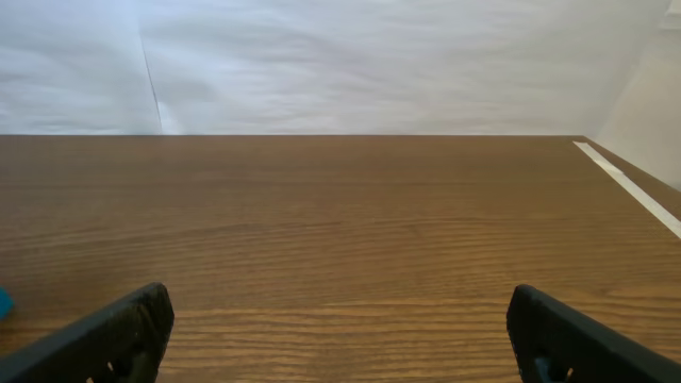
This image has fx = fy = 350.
Operator: For the surface at (587, 101) and the surface at (336, 38), whose distance to the camera is larger?
Robot: the surface at (587, 101)
Operator: Can you estimate how far the surface at (594, 38) is from the surface at (481, 135)? Round it. Spell it out.
Robot: twenty-four centimetres
Operator: Less than 40 centimetres from the camera: is that where the surface at (503, 27) is?
Robot: no
Operator: So how far is the surface at (336, 38) from the surface at (503, 27)? Round it. Spell it out.
Robot: twenty-eight centimetres
Operator: If you measured straight from the surface at (587, 101) to the surface at (492, 149) with a ruler, what would you get? Round it. Spell it out.
Robot: twenty-three centimetres
Operator: From this vantage point, how far off is the surface at (594, 38)? Round it. Spell it out.
Robot: sixty centimetres
Operator: Find the distance between the surface at (481, 135) and the camera. Round it. Spell it out.
Robot: sixty-eight centimetres
